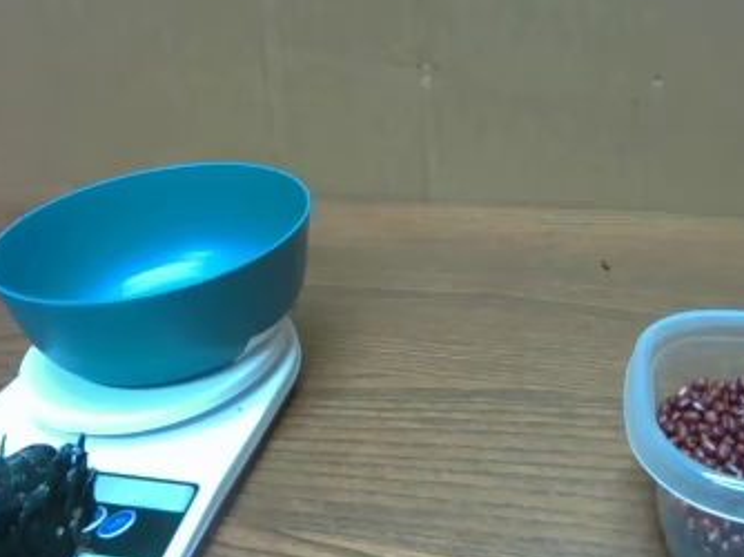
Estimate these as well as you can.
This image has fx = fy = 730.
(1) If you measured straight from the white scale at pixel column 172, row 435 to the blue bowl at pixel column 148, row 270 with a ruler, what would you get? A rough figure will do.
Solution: It's about 136 mm.
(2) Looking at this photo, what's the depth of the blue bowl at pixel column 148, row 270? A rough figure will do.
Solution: The camera is 451 mm from the blue bowl at pixel column 148, row 270.
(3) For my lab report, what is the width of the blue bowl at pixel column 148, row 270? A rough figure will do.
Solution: 138 mm wide.
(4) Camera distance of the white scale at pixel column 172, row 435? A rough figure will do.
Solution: The camera is 350 mm from the white scale at pixel column 172, row 435.
